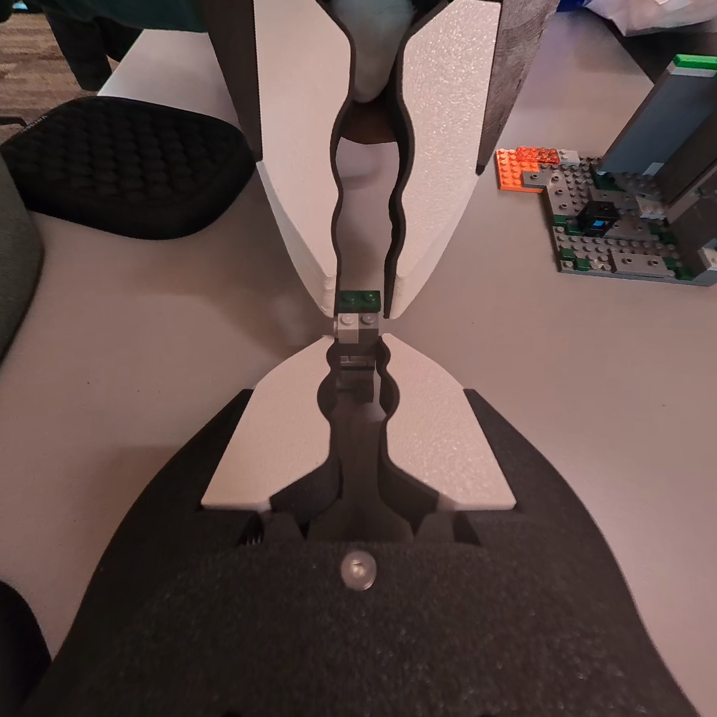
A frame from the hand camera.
Depth estimate for the green plate at pixel [359, 299], please. Answer in a sentence. Answer: The distance from the camera to the green plate at pixel [359, 299] is 11.6 centimetres.
Camera distance of the point at [594, 438]? Answer in a sentence. Answer: As far as I can tell, the point at [594, 438] is 15.3 centimetres from the camera.
Estimate how far from the lens the point at [294, 193] is. Answer in a sentence. Answer: The z-distance from the camera to the point at [294, 193] is 9.5 centimetres.
Taking depth into account, what's the distance between the point at [294, 193] and the green plate at pixel [359, 299]? Answer in a sentence. Answer: The point at [294, 193] and the green plate at pixel [359, 299] sit about 4.2 centimetres from each other.
How far does the point at [511, 339] lie from the point of view of this shot? Answer in a sentence. Answer: The distance from the camera to the point at [511, 339] is 17.7 centimetres.
depth from camera for the point at [412, 481]
Answer in a sentence. Answer: Relative to the camera, the point at [412, 481] sits at a depth of 6.7 centimetres.
